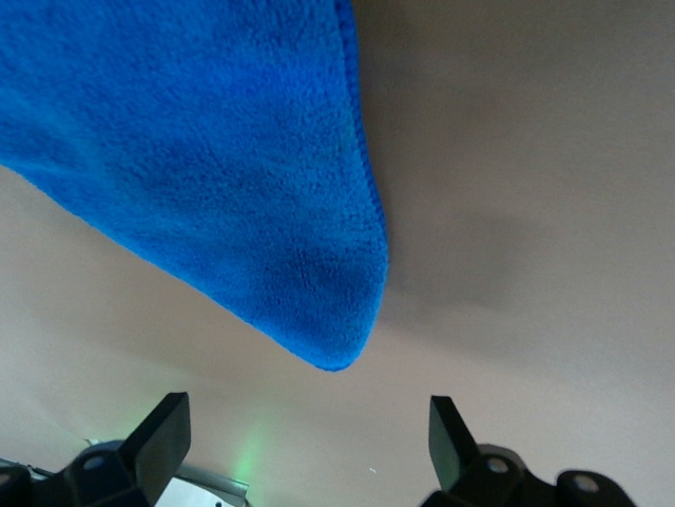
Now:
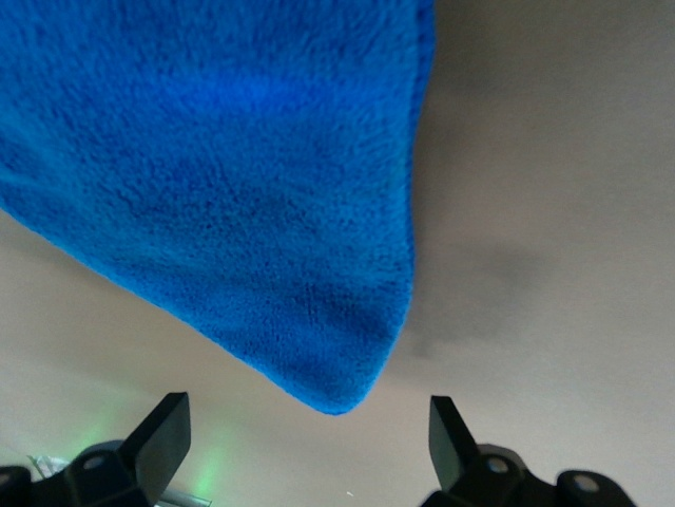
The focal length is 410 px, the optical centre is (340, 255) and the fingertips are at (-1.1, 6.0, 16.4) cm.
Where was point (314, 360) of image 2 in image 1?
[311, 319]
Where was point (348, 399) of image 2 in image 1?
[342, 354]
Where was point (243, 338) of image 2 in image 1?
[250, 303]
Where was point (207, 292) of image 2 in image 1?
[214, 260]
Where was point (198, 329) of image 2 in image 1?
[212, 296]
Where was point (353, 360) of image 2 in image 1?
[343, 317]
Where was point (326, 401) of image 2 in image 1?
[324, 357]
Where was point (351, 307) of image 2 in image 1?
[338, 269]
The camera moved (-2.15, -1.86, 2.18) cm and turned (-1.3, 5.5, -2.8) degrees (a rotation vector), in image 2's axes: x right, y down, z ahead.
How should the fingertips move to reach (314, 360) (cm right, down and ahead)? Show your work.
In image 1: (311, 319)
Lens distortion: small
With the camera's turn undone = (311, 319) rotated by (1.3, -5.5, 2.8) degrees = (268, 308)
Disparity in y = 308 − 360 = -52 px
Pixels from centre = 308 − 255 = 53 px
Depth = (focal length × move down − pixels from centre × move ahead) / disparity = (410 × (-1.86) − 53 × 2.18) / (-52) = (-762.6 − 115.54) / (-52) = -878.14 / (-52) = 16.9 cm
Right of the camera = (x − centre x) × depth / focal length = (314 − 340) × 16.9 / 410 = -1.1 cm
Down from the camera = (y − centre y) × depth / focal length = (360 − 255) × 16.9 / 410 = 4.3 cm
From the fingertips = (right, down, depth) − fingertips = (-1.1, 4.3, 16.9) − (-1.1, 6.0, 16.4) = (0.0, -1.7, 0.5) cm
Between the fingers? maybe
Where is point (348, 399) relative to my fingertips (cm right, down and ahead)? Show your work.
In image 1: (342, 354)
Lens distortion: small
With the camera's turn undone = (342, 354) rotated by (1.3, -5.5, 2.8) degrees = (298, 344)
Disparity in y = 344 − 399 = -55 px
Pixels from centre = 344 − 255 = 89 px
Depth = (focal length × move down − pixels from centre × move ahead) / disparity = (410 × (-1.86) − 89 × 2.18) / (-55) = (-762.6 − 194.02) / (-55) = -956.62 / (-55) = 17.4 cm
Right of the camera = (x − centre x) × depth / focal length = (348 − 340) × 17.4 / 410 = 0.3 cm
Down from the camera = (y − centre y) × depth / focal length = (399 − 255) × 17.4 / 410 = 6.1 cm
From the fingertips = (right, down, depth) − fingertips = (0.3, 6.1, 17.4) − (-1.1, 6.0, 16.4) = (1.4, 0.1, 1.0) cm
Between the fingers? maybe
